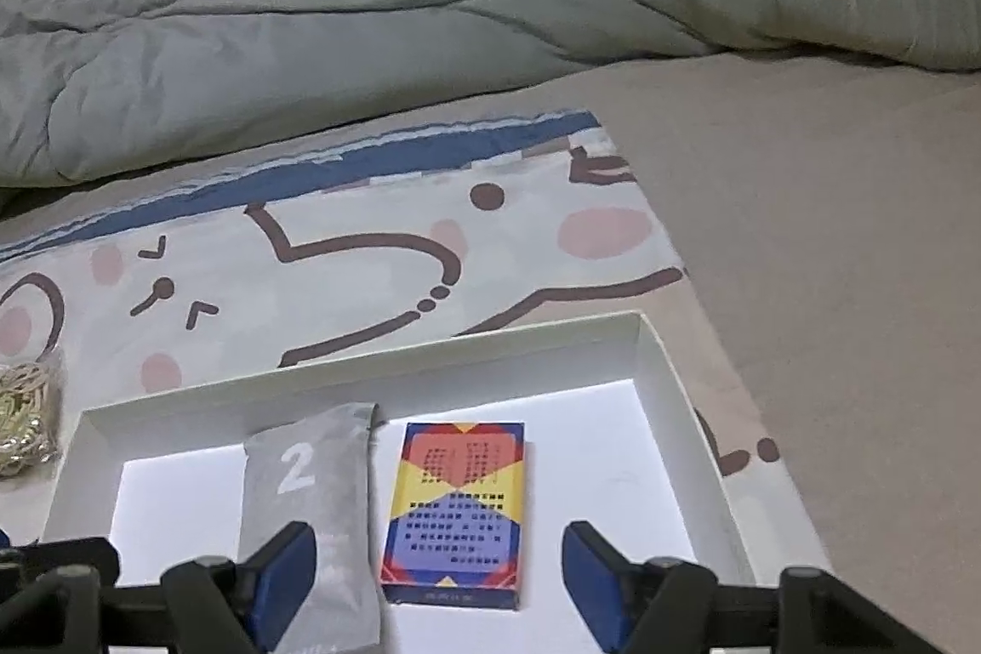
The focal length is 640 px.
Compared to the colourful card pack, does the white box at (x=678, y=400) lie to the left or the right in this wrist-camera image?
Right
Is the colourful card pack narrow enough to be grasped by fingers that can open only to 3.8 in? (yes/no)
Yes
The white box at (x=678, y=400) won't move. To reach it, does the colourful card pack go up or down in the image?
Up
